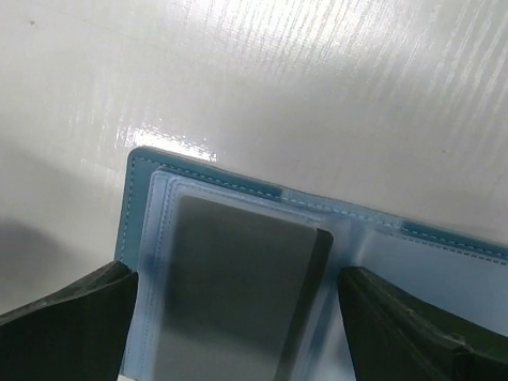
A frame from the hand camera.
How far do the fingertips need to slide left or right to match up with the dark grey VIP credit card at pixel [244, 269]? Measure in m. Answer: Right: 0.003 m
What's the distance between the gripper's fingertips and the card holder at pixel [237, 335]? Measure in m. Answer: ~0.033 m
How far forward until the jaws are level with the dark grey VIP credit card? Measure in m. Answer: ~0.007 m
